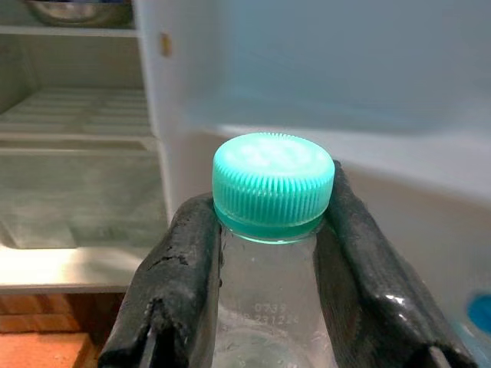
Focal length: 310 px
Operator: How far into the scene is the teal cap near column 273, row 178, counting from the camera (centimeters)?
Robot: From the viewpoint of this photo, the teal cap near column 273, row 178 is 7 cm away.
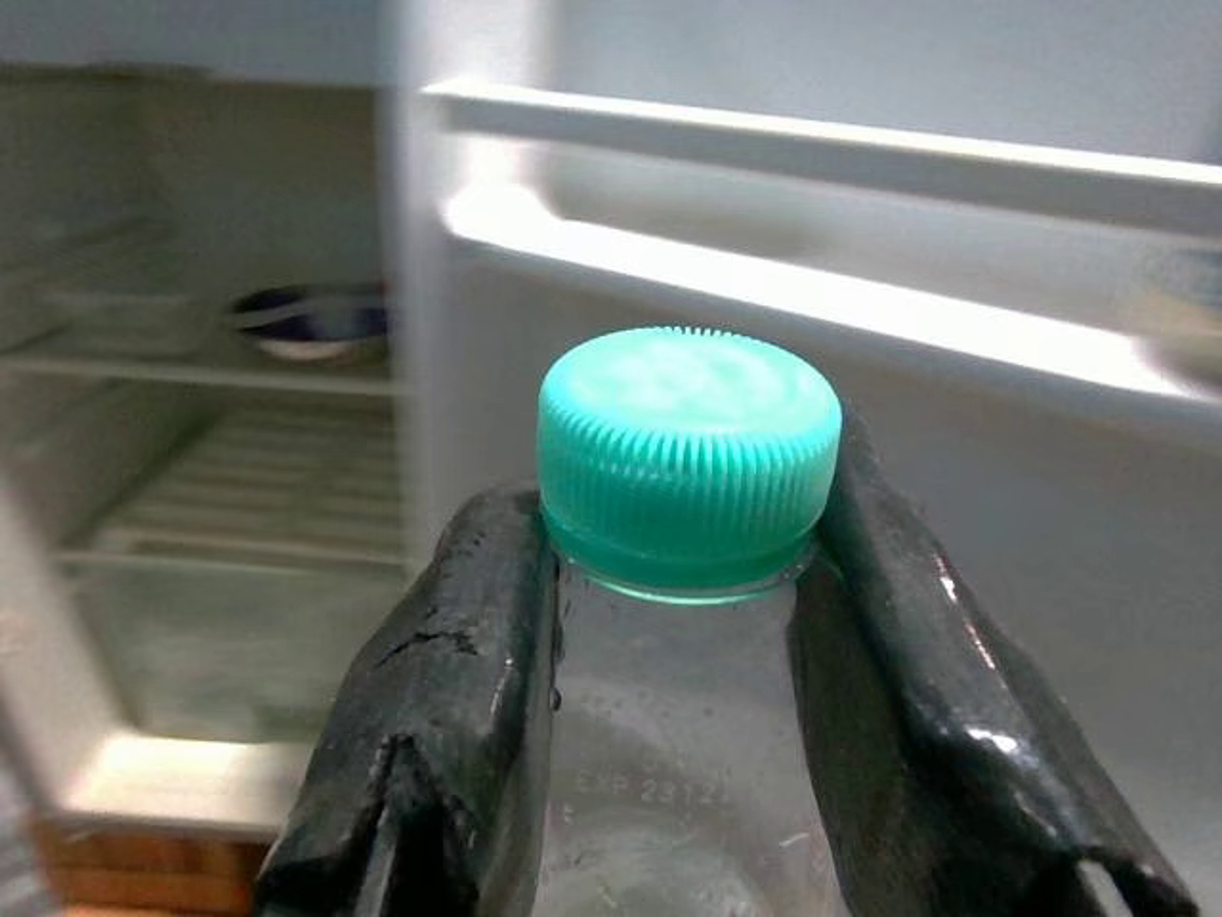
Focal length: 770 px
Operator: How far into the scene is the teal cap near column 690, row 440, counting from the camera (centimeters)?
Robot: From the viewpoint of this photo, the teal cap near column 690, row 440 is 7 cm away.
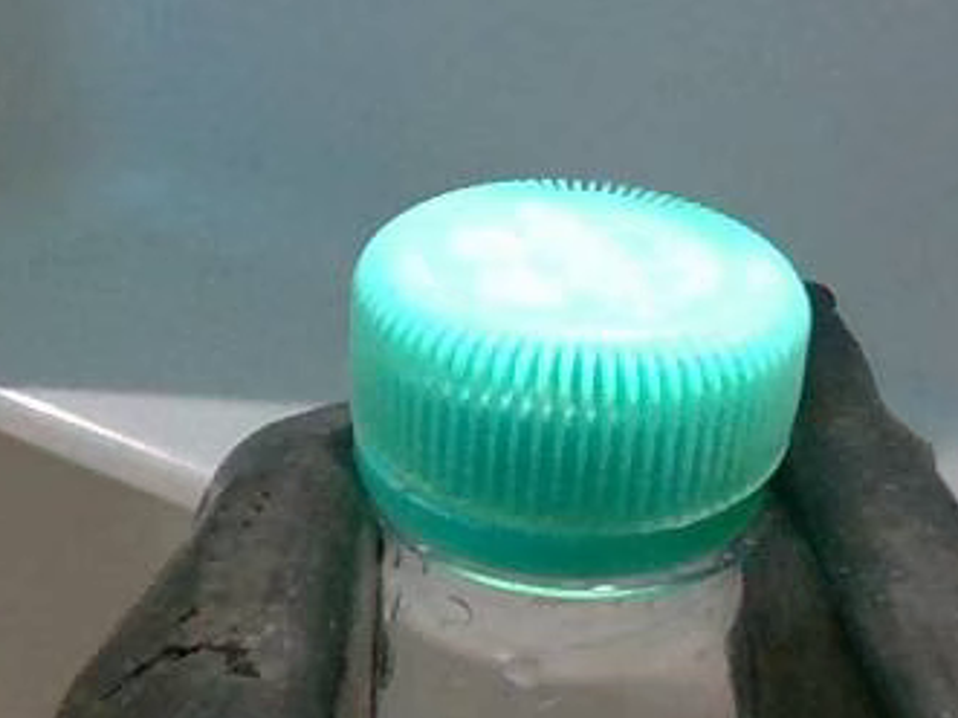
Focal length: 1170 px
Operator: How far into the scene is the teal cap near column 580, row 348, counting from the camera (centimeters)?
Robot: From the viewpoint of this photo, the teal cap near column 580, row 348 is 7 cm away.
